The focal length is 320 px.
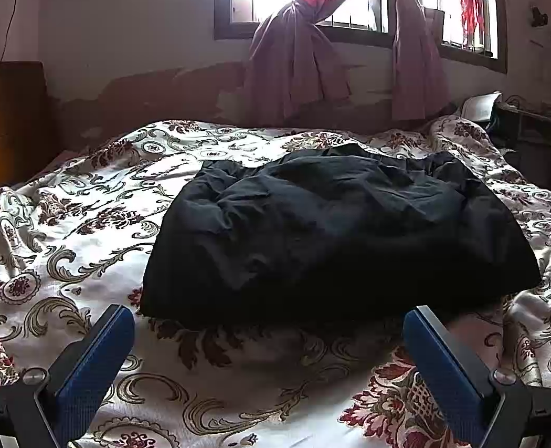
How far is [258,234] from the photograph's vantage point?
1.224 ft

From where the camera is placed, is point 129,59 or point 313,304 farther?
point 129,59

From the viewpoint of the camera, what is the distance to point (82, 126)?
134.5 centimetres

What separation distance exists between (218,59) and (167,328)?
4.332ft

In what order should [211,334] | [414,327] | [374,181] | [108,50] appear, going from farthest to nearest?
[108,50] → [374,181] → [211,334] → [414,327]

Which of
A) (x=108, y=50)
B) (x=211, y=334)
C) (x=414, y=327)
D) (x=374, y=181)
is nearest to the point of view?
(x=414, y=327)

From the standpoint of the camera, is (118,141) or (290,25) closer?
(118,141)

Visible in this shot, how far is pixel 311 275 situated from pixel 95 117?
1.476 meters

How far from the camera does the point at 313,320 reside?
35.2 cm

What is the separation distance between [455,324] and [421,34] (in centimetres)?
156.0

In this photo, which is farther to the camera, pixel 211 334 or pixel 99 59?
pixel 99 59

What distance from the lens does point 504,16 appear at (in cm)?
132.7

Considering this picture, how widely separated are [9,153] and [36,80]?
1.434ft

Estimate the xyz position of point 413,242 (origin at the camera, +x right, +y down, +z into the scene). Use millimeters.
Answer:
(158, 22, 347)

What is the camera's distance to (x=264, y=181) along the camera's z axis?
43.7 centimetres

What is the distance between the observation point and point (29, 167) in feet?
3.444

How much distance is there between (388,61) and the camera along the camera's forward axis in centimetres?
141.3

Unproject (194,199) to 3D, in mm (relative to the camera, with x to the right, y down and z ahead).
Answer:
(-109, -33, 424)

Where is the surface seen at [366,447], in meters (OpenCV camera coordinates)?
(0.067, 0.163, 0.188)

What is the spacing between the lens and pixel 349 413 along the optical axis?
22.4 centimetres

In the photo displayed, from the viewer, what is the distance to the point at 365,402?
9.02 inches

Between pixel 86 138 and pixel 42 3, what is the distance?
811mm

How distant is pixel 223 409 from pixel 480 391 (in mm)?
272
